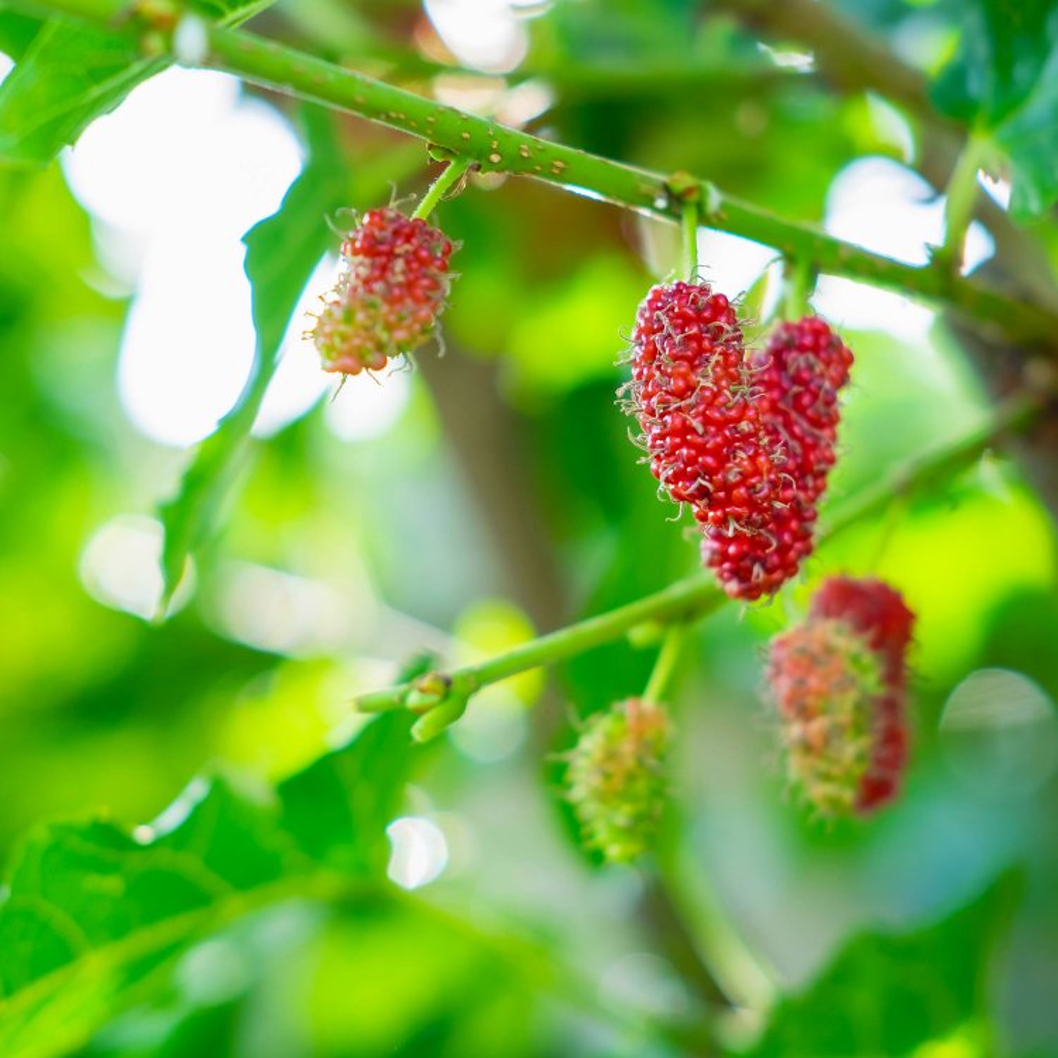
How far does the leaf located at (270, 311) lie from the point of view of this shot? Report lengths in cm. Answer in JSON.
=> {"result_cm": 18.8}
